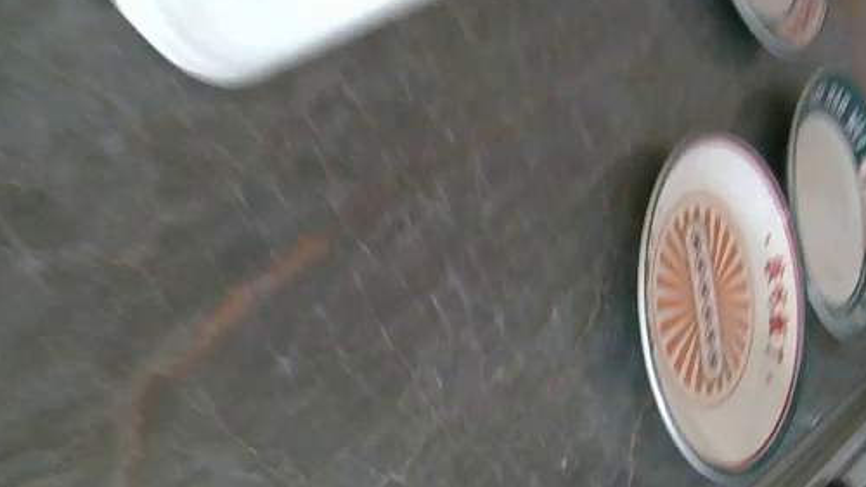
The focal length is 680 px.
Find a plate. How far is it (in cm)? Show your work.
Location: (721, 278)
Edge pixels: (713, 136), (730, 478)
Apparent span = √((730 - 713)² + (478 - 136)²) = 342 px
True span ≈ 17.7 cm
Distance = focal length · true span / apparent span = 680 · 17.7 / 342 = 35.2 cm
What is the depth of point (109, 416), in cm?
18.1
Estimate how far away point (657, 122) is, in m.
0.352
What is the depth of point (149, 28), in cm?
18.3
